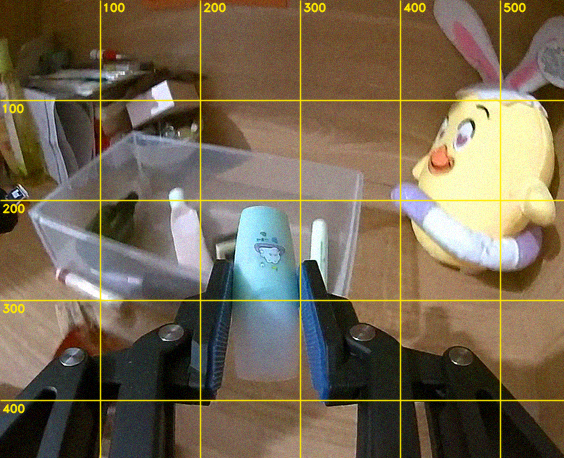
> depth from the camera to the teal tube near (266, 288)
12 centimeters
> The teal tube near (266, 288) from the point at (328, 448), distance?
14 centimeters
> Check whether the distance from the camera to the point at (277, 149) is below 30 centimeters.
nope
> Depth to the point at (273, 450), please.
18 centimeters
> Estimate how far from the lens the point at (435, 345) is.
24 centimeters
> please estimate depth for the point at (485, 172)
22 centimeters
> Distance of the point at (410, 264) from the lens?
31 centimeters
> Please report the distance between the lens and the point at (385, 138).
38 centimeters
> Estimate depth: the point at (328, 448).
18 centimeters
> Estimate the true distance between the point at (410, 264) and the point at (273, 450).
22 centimeters
